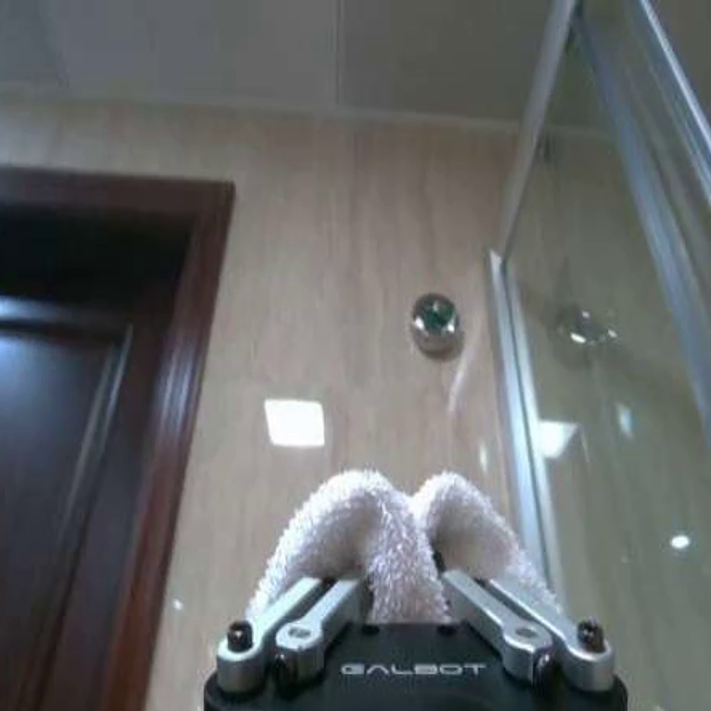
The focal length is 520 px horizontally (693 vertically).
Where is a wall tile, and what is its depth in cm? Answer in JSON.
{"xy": [297, 421], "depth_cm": 84.8}
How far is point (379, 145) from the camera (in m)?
1.171
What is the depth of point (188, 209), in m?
1.031
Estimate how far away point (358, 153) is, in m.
1.156
